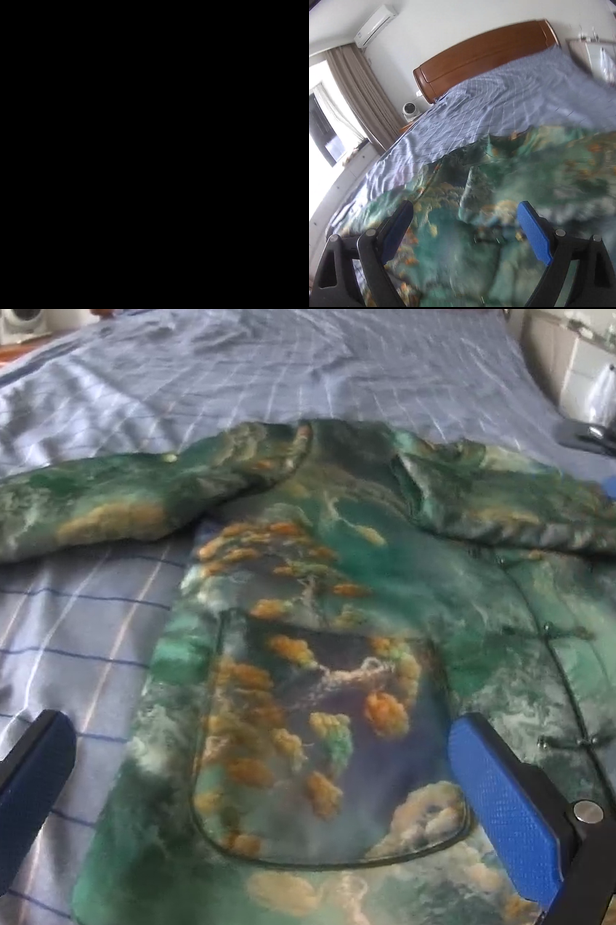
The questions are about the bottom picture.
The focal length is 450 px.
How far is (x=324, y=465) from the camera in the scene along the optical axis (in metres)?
0.45

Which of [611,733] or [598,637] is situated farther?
[598,637]

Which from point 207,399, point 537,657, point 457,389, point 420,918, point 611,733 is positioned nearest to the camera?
point 420,918

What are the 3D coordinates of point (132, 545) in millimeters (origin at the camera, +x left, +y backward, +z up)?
(145, -349, 59)

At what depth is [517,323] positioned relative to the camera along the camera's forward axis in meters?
1.63

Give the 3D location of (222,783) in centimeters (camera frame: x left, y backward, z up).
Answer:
(3.9, -20.2, -8.0)

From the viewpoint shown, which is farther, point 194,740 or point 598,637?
point 598,637

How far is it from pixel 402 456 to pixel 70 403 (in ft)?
1.75

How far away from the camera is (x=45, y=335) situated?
4.757 ft

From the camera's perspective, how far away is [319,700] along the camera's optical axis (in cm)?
24.6

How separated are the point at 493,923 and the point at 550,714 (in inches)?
5.54

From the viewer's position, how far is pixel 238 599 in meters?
0.29

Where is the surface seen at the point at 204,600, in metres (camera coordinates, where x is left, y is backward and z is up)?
(0.066, -0.283, 0.011)

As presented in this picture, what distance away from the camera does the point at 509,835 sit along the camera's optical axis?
81 mm

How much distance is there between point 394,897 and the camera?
17.4 cm

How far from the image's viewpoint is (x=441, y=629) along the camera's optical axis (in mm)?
302

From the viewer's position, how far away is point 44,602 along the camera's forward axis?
28.9 cm

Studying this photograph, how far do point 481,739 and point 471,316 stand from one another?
77.04 inches

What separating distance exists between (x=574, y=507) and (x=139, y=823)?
529mm

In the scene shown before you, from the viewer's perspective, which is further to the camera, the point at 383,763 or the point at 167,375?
the point at 167,375

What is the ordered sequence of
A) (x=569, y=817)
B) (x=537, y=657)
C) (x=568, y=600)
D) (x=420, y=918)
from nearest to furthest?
1. (x=569, y=817)
2. (x=420, y=918)
3. (x=537, y=657)
4. (x=568, y=600)

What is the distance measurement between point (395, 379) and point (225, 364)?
0.40m

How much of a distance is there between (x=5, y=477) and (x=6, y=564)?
0.18 m
